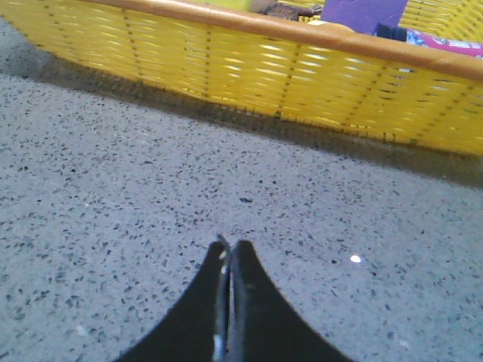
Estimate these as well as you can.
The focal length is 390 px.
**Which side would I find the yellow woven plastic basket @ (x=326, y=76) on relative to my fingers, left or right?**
right

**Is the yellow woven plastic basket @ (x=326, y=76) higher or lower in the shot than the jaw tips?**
higher

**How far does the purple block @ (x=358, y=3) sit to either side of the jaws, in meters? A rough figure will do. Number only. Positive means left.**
-0.11

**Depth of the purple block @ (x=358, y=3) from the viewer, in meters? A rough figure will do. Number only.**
0.32

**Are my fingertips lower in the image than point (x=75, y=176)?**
yes

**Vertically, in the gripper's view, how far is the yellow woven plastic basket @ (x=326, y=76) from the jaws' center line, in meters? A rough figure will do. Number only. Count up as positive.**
0.04

